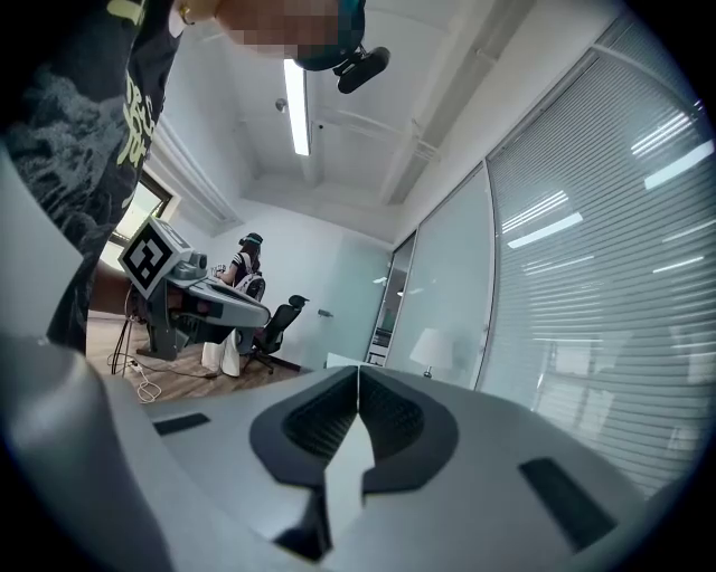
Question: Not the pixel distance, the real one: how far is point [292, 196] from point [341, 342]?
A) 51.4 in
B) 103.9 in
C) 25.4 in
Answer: B

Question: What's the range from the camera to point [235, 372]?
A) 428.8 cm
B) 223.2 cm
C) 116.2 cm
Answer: C

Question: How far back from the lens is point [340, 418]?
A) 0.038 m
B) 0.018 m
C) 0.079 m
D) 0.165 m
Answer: C

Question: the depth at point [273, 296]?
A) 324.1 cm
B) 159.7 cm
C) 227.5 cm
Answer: C

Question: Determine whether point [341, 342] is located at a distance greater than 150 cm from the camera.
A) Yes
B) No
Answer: A

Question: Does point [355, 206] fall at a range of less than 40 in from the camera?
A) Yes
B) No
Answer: B

